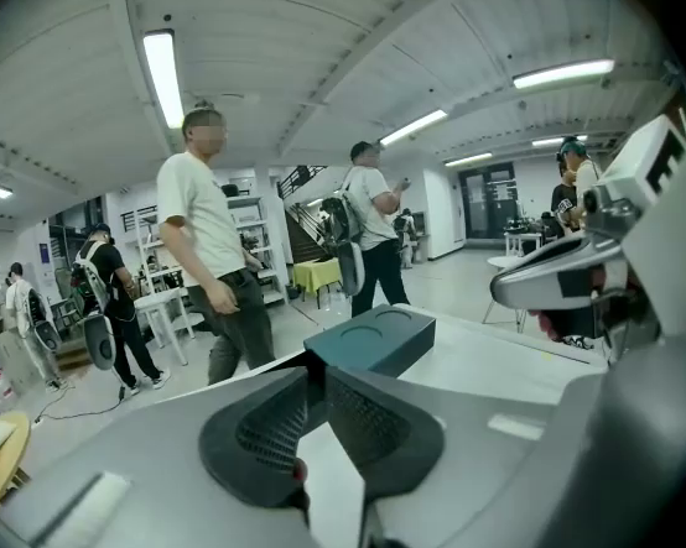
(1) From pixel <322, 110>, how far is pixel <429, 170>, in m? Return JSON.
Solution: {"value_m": 3.37}
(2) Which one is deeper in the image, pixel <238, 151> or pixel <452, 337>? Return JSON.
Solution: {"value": "pixel <238, 151>"}
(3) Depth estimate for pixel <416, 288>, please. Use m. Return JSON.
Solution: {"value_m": 2.99}
